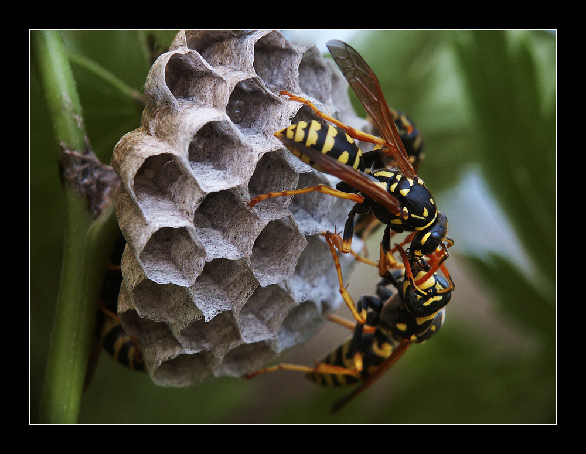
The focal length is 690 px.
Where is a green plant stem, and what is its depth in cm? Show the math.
Location: (78, 235)
Opposite edges: (57, 33), (75, 420)
Size in the image = √((75 − 57)² + (420 − 33)²) = 387 px
True size ≈ 3.6 cm
Distance from the camera = focal length × true size / size in the image = 690 × 3.6 / 387 = 6.4 cm
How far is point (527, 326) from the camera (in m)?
0.093
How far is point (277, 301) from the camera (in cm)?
7.3
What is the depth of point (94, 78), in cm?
7.5
